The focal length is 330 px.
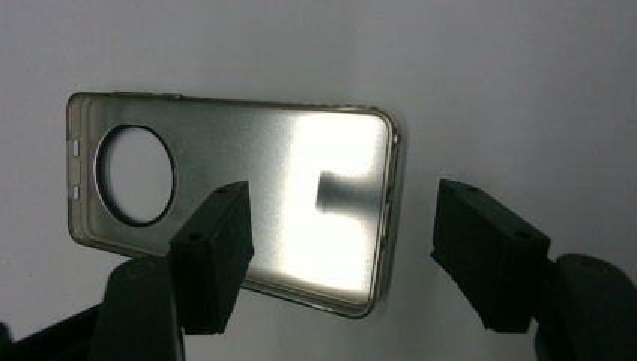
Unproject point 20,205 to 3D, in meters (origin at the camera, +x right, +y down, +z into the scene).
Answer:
(-0.202, 0.017, 0.219)

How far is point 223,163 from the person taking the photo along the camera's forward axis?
0.153m

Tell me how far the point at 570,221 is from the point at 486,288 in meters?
0.054

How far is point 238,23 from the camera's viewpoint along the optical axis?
0.471ft

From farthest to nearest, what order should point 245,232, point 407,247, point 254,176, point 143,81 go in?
1. point 143,81
2. point 254,176
3. point 407,247
4. point 245,232

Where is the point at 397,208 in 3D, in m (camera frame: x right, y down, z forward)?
(0.030, 0.011, 0.125)

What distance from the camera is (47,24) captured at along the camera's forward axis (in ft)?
0.629

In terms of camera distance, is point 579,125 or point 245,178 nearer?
point 579,125

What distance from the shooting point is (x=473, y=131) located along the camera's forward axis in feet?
0.369

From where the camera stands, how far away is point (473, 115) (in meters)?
0.112

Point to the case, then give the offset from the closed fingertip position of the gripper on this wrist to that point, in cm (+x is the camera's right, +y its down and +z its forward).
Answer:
(229, 149), offset (-5.1, -2.2, 3.8)

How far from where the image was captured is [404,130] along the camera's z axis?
0.398ft

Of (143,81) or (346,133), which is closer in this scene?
(346,133)

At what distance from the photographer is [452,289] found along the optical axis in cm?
12.0

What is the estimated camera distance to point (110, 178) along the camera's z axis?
0.183 m

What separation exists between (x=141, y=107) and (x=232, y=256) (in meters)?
0.123

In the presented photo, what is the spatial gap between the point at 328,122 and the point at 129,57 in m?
0.117

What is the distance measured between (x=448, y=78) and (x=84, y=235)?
0.205m
